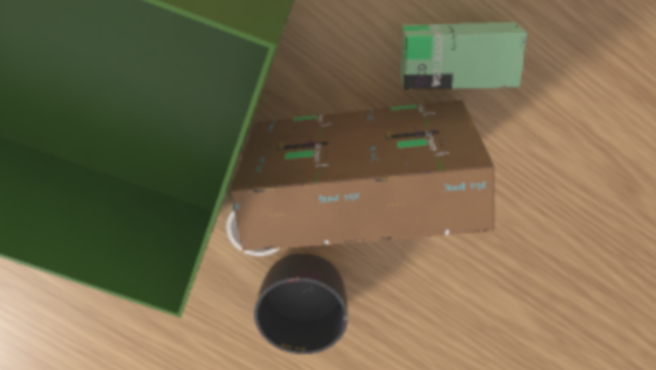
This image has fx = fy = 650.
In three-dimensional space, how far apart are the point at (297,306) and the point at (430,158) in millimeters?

184

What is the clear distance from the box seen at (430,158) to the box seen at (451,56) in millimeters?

15

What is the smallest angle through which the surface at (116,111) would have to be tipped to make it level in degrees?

0

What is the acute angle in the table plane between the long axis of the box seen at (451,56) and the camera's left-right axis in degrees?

1

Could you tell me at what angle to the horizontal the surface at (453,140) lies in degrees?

90

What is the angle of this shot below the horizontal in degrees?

65

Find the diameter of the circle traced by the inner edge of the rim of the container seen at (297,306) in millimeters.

58

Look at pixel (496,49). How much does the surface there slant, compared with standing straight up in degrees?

90

